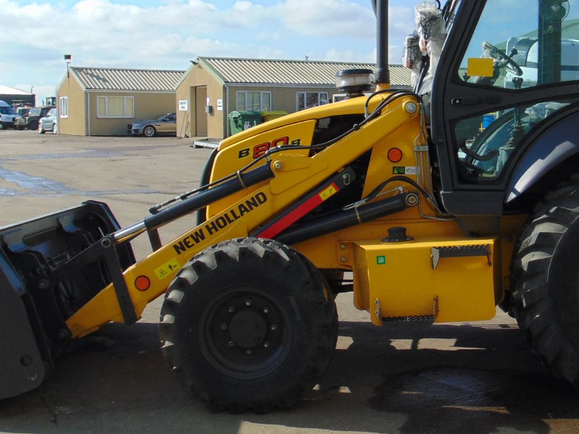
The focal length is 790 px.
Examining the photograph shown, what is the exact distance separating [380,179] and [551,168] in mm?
1062

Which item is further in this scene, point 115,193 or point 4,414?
point 115,193

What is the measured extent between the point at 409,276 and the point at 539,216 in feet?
2.57

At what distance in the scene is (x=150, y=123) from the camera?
157 ft

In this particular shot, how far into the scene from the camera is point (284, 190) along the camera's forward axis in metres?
4.73

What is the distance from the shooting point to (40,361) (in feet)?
14.7

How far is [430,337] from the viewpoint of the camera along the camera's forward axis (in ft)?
19.0

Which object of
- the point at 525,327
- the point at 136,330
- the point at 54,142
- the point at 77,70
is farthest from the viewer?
the point at 77,70

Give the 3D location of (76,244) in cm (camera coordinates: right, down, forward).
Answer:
(-149, 18, 579)

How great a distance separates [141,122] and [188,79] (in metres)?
6.09

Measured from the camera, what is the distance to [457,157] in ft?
14.5

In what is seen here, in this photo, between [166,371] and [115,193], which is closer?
[166,371]

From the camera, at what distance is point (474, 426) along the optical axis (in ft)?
13.4

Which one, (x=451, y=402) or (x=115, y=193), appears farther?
(x=115, y=193)

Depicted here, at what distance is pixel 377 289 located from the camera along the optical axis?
4.35 m

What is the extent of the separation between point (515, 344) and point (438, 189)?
1572mm

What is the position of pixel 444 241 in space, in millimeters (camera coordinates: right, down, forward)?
(875, 138, 4394)

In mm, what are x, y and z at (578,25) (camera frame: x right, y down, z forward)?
(1626, -1075, 4208)

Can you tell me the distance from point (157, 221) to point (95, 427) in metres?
1.22

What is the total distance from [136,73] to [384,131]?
49770 mm

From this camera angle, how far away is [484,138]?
439cm

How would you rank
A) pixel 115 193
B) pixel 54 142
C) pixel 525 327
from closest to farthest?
pixel 525 327
pixel 115 193
pixel 54 142

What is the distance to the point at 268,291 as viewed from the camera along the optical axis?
14.1ft
